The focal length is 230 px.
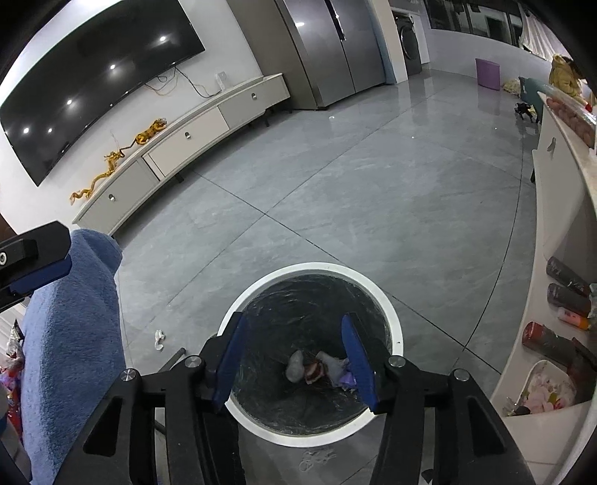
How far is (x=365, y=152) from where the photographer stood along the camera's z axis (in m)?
0.946

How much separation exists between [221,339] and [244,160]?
4.498 ft

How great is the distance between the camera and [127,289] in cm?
92.8

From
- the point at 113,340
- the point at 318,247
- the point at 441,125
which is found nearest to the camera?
the point at 113,340

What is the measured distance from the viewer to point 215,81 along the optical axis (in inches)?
51.84

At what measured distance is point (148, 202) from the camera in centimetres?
148.6

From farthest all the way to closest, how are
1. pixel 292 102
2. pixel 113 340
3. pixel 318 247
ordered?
1. pixel 292 102
2. pixel 318 247
3. pixel 113 340

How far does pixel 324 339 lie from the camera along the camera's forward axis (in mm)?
440

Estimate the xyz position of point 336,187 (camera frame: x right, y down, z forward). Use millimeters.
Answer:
(161, -281, 847)

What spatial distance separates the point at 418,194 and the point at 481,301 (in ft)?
1.407

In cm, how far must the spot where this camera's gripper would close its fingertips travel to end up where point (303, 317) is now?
29.9

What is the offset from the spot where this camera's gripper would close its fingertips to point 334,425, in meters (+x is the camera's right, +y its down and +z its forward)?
(0.044, 0.149, 0.076)

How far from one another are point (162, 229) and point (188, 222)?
0.746ft

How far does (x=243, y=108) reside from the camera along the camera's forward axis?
1.348m

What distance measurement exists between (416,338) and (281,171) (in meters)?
0.916

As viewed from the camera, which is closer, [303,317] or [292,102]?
[303,317]

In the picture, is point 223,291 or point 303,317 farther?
point 223,291

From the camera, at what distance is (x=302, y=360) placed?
43.0cm

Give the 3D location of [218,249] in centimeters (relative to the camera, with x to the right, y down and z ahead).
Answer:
(-29.2, -3.9, 84.6)

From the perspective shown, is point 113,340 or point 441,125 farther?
point 441,125

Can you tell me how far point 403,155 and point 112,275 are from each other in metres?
1.104

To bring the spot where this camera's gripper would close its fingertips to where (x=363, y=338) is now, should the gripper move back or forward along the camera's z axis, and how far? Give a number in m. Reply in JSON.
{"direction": "back", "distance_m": 0.032}

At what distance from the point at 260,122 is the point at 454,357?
78.74 inches

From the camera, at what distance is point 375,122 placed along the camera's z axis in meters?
1.118

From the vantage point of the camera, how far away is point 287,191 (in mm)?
927

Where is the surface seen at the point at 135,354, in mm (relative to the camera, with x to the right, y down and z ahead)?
(-612, 365, 671)

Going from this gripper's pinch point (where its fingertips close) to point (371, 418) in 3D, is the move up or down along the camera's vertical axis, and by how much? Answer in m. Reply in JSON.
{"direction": "down", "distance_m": 0.129}
